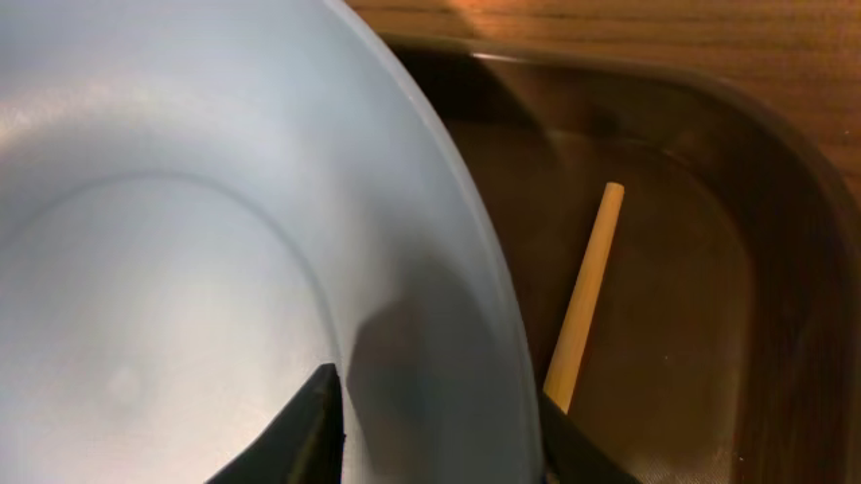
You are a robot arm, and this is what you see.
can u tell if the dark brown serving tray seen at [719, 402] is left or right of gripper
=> right
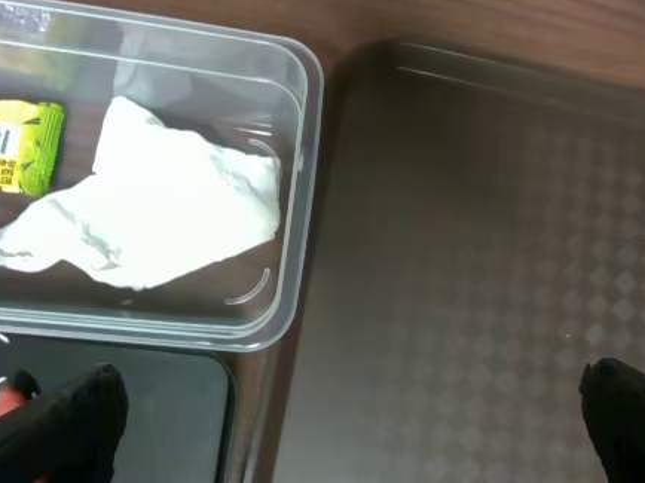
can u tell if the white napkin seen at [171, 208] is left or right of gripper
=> left
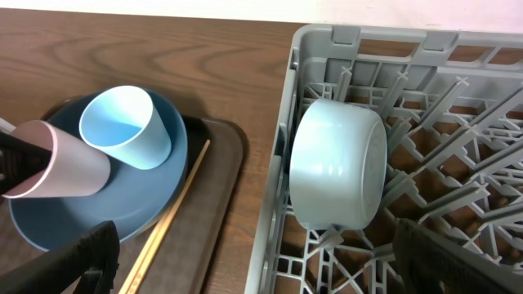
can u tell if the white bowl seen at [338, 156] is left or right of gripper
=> right
